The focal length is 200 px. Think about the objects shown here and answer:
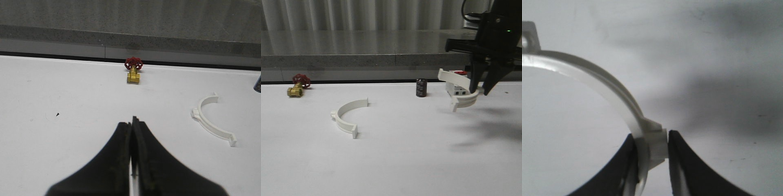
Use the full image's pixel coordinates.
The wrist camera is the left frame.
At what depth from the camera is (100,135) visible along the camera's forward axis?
0.404 m

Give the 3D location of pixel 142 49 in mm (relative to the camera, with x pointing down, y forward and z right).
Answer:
(-118, 599, 35)

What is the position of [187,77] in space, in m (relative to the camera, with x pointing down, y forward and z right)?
(-0.033, 0.589, 0.167)

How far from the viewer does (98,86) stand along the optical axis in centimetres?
52.5

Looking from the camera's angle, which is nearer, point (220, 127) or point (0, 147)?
point (0, 147)

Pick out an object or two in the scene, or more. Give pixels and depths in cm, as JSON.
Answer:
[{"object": "brass valve", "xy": [134, 70], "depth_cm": 55.6}]

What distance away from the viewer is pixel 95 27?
0.579 metres

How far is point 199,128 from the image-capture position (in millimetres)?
440

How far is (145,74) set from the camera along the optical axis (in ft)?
1.923

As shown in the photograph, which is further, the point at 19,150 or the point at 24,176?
the point at 19,150

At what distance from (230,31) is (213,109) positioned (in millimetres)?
284

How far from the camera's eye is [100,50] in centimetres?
59.9

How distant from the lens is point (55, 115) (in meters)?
0.437

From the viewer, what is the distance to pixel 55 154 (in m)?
0.364

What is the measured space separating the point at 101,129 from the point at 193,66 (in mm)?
377

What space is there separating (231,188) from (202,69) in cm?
37.0

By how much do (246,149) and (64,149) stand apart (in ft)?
1.169

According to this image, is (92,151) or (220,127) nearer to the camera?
(92,151)
